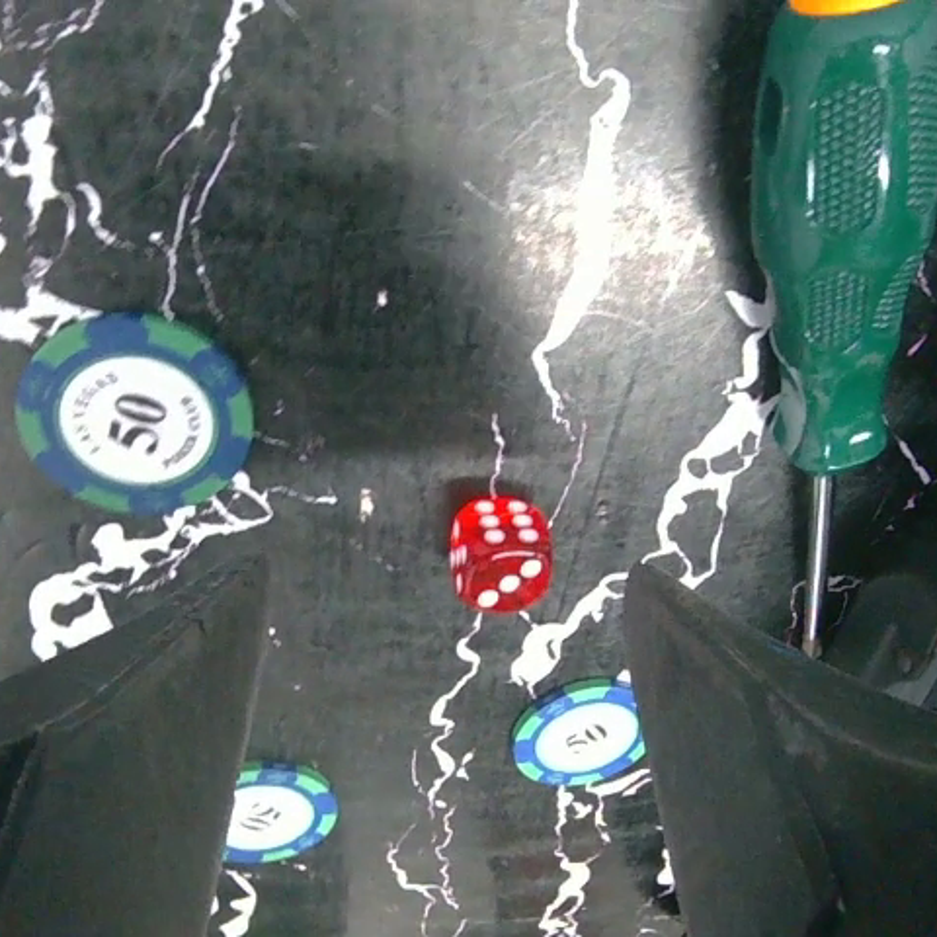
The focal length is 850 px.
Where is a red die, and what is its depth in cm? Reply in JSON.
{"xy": [502, 531], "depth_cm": 16.7}
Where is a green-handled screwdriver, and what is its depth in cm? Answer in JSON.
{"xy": [852, 92], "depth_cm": 11.6}
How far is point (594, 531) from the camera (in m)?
0.186
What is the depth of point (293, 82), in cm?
12.5
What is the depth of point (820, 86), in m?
0.117
